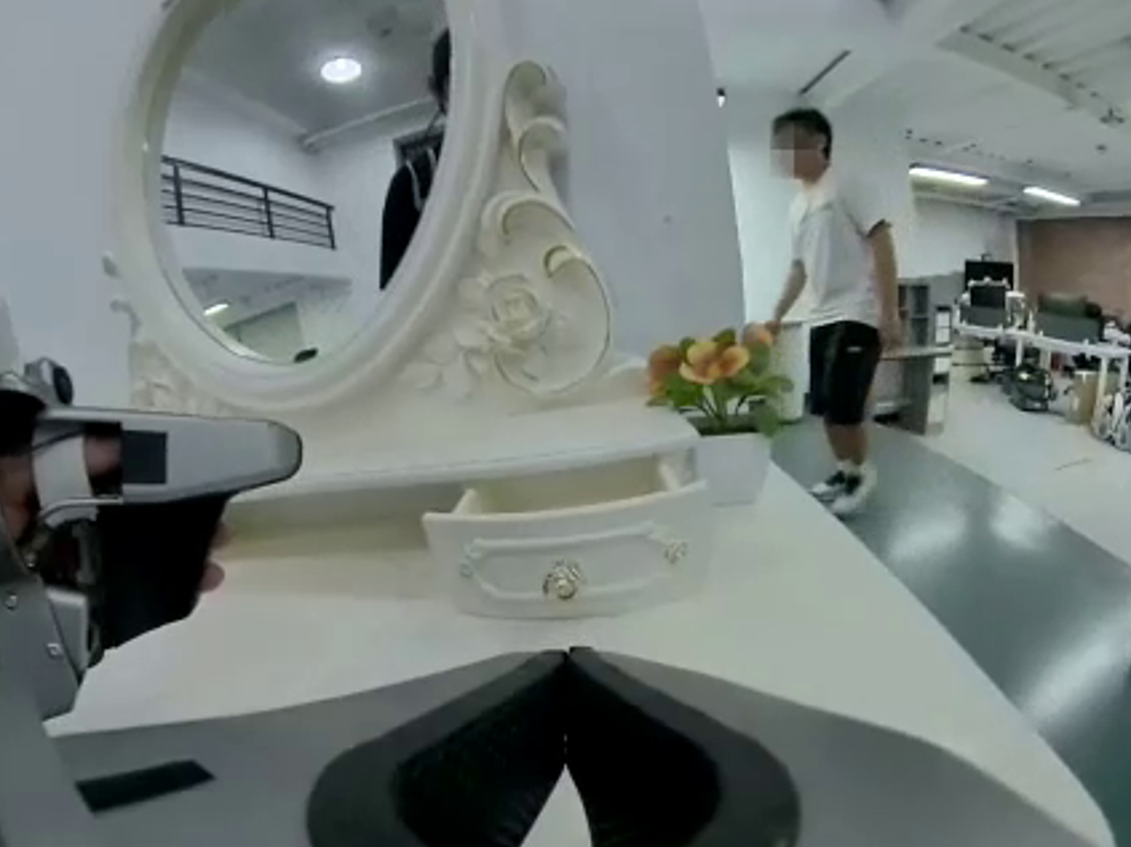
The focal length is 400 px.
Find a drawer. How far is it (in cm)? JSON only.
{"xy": [600, 541], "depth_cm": 22.0}
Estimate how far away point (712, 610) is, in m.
0.224
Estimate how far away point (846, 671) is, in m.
0.160
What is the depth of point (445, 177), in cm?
30.8
